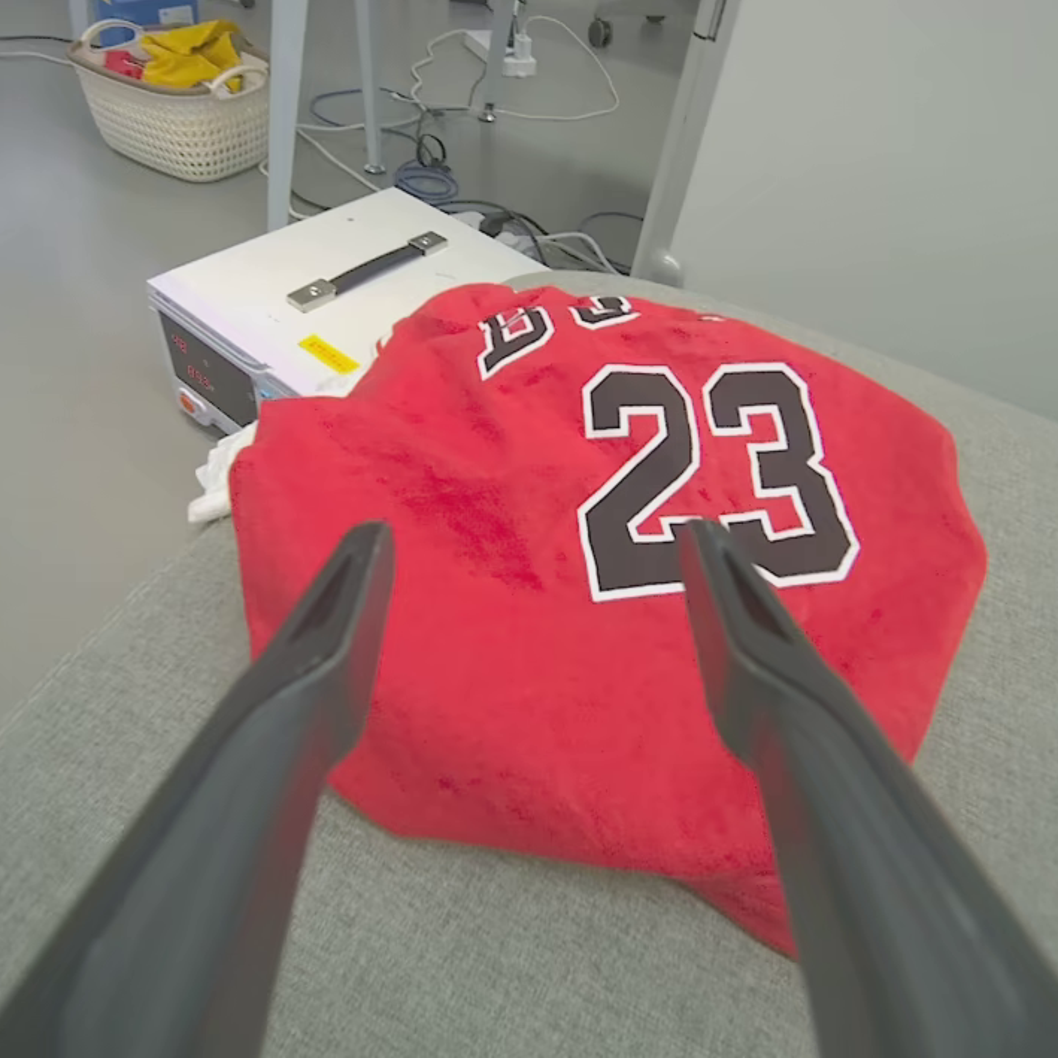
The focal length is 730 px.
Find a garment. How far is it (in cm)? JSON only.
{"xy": [555, 418], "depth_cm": 23.2}
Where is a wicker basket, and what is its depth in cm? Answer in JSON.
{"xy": [190, 130], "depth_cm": 107.8}
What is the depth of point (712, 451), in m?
0.242
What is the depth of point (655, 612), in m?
0.215
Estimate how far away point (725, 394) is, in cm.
25.0
